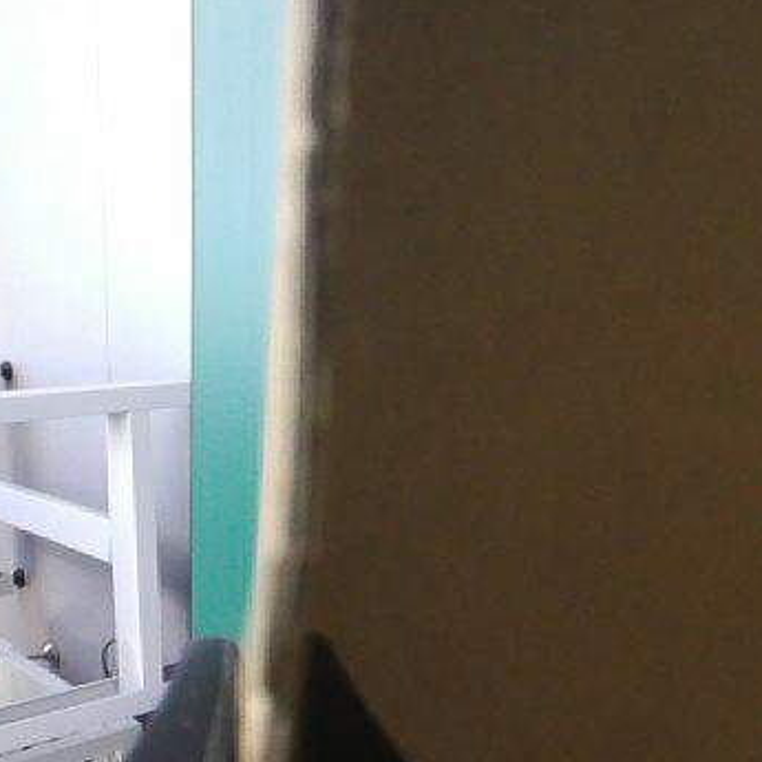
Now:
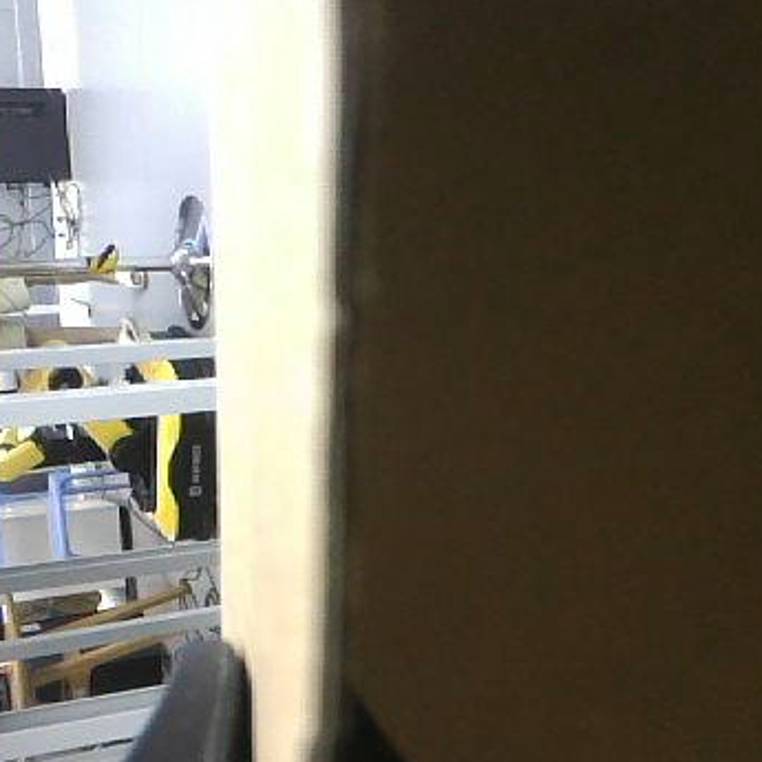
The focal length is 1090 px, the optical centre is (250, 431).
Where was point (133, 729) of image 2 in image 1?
out of view
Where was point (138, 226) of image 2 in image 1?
out of view
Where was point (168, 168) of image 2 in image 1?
out of view
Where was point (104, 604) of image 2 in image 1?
out of view
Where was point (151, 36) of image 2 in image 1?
out of view
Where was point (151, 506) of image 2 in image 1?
out of view
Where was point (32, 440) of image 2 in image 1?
out of view
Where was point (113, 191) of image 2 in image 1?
out of view
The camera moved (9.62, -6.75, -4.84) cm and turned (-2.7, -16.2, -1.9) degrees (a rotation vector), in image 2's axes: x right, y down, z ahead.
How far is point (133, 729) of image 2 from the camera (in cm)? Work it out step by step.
Match in image 1: out of view, so can't triangulate
Depth ≈ 207.2 cm
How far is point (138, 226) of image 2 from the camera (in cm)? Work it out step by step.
Match in image 1: out of view, so can't triangulate
Depth ≈ 451.8 cm
